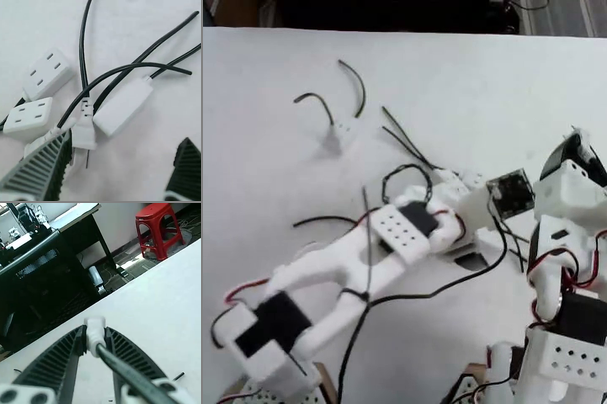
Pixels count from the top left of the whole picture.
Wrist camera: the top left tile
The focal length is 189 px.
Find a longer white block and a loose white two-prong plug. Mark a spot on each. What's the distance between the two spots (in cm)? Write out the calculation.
Longer white block: pixel (121, 107), depth ~ 14.4 cm
Loose white two-prong plug: pixel (85, 132), depth ~ 14.8 cm
Difference across the image ~ 3.4 cm
Depth difference = 14.8 - 14.4 = 0.4 cm
Distance = sqrt(difference across the image**2 + depth difference**2) = sqrt(3.4**2 + 0.4**2) = 3.4 cm
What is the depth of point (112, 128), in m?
0.142
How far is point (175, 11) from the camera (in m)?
0.171
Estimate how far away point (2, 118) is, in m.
0.202
